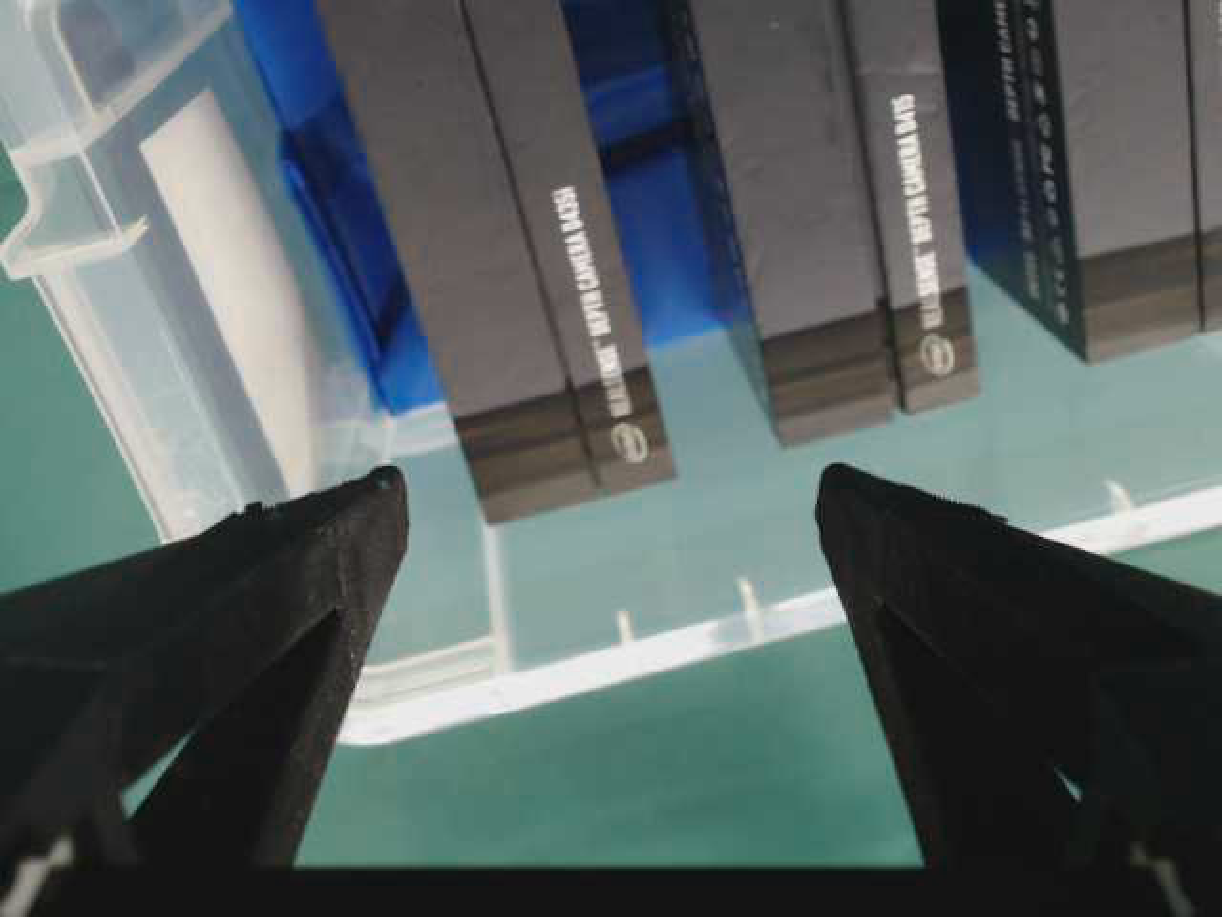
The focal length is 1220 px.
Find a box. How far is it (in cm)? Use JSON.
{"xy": [524, 48], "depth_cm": 27.1}
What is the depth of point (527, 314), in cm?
29.9
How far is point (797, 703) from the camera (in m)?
0.495
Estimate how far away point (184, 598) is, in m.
0.110
